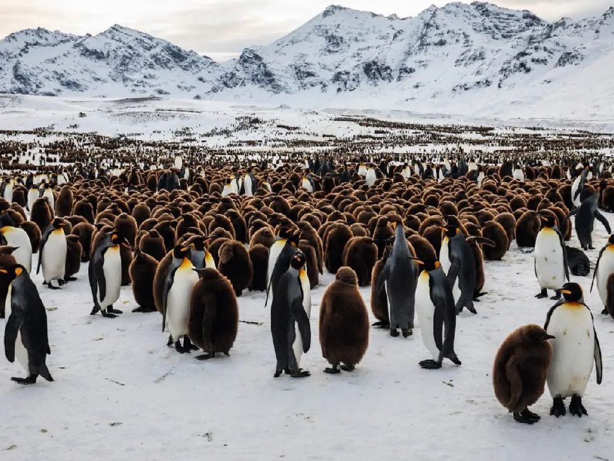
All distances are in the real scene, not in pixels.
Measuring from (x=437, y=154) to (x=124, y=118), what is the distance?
137 ft

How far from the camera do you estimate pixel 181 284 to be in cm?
582

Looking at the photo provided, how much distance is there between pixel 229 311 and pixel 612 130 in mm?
78935

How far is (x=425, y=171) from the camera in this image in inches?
877

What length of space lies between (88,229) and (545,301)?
7.10m

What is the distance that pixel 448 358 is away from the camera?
5482 millimetres

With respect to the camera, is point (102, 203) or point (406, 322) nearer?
point (406, 322)

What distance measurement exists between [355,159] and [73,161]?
16.4 m

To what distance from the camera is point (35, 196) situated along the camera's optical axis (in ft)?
51.3

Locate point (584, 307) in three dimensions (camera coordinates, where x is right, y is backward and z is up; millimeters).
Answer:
(2211, -4614, -610)

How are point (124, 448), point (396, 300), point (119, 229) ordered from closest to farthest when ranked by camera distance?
point (124, 448) → point (396, 300) → point (119, 229)

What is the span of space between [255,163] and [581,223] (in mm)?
23414

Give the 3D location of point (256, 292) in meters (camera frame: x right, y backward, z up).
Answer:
(-0.71, -8.09, -0.87)

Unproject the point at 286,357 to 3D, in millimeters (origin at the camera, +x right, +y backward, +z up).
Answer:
(-186, -5287, -1161)

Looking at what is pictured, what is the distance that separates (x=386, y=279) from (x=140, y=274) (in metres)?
2.97

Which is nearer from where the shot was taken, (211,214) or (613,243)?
(613,243)

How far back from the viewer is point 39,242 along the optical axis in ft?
33.5

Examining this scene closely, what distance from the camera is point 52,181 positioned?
19.2 m

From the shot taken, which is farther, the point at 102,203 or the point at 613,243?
the point at 102,203

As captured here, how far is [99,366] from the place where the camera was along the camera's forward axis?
5537 millimetres

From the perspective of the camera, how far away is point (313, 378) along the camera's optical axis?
17.3ft

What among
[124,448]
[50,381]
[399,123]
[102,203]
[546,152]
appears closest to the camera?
[124,448]

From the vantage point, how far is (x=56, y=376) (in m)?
5.33
